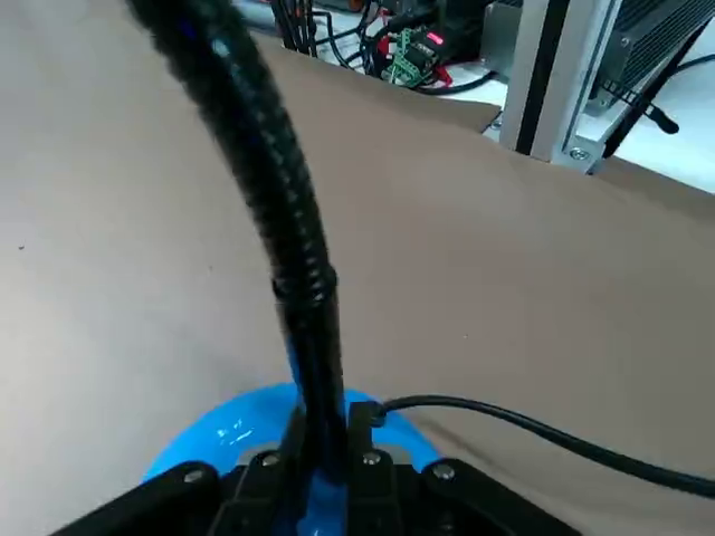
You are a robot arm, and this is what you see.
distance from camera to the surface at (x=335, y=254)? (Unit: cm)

25.0 centimeters

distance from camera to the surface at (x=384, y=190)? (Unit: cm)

27.8 centimeters

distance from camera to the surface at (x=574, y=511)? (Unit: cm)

16.2 centimeters

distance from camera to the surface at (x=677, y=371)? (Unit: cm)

19.0 centimeters

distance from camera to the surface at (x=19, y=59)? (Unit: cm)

45.6 centimeters

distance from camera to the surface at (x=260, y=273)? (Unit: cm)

24.7 centimeters

